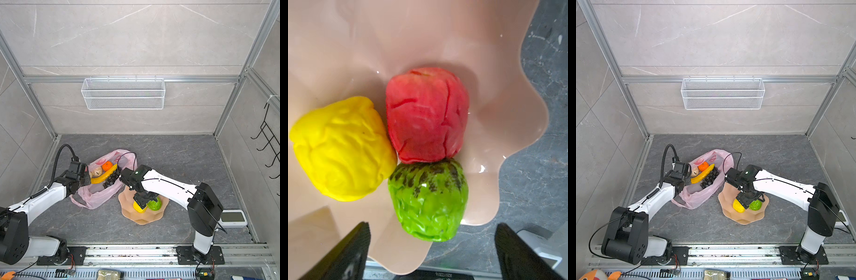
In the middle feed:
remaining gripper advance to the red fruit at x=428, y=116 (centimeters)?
3.2 cm.

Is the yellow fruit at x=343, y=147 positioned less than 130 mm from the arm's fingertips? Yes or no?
yes

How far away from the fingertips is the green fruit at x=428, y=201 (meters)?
approx 0.016 m

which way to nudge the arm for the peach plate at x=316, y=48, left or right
Pretty sure it's left.

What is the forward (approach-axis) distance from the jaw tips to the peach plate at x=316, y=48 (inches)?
Around 2.5 in forward.

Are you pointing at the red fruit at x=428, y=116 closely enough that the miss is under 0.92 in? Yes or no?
no

